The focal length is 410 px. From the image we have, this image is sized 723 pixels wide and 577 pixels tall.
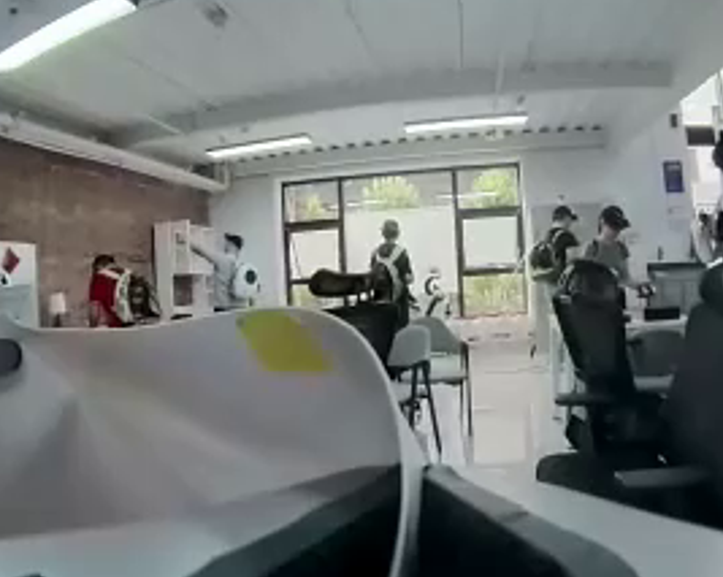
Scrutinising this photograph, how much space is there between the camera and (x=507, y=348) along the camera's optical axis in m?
4.45

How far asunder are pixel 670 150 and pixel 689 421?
169.79 inches

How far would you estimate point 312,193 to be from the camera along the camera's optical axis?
485.6 centimetres

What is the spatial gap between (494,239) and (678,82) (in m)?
2.47

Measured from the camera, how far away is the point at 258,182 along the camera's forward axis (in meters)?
4.96

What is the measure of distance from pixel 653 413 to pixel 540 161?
370.0 cm

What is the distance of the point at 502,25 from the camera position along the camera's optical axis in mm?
2419

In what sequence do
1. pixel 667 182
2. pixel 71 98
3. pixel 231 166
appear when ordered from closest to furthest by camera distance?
pixel 71 98
pixel 667 182
pixel 231 166

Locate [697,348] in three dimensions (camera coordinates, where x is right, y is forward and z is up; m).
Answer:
(1.087, 1.061, -0.211)

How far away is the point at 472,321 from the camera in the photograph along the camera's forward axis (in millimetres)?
4533

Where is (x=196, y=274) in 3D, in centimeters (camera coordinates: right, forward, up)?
(-207.8, 508.1, 15.9)

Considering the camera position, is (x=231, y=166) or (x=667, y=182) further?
(x=231, y=166)

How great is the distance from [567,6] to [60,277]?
15.961 ft

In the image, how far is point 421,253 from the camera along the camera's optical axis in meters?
4.62

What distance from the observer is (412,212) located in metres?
4.59

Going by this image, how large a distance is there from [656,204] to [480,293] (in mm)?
2369

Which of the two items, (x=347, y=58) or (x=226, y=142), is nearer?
(x=347, y=58)

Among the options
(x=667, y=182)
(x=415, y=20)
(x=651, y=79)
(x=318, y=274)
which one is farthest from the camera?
(x=667, y=182)

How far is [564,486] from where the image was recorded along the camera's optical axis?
1078mm

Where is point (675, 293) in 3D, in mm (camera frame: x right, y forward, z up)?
(3668, 3947, -99)

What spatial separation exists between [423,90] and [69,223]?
3.68 m

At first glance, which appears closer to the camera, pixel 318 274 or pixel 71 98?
pixel 318 274

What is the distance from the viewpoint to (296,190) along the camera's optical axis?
4909 millimetres
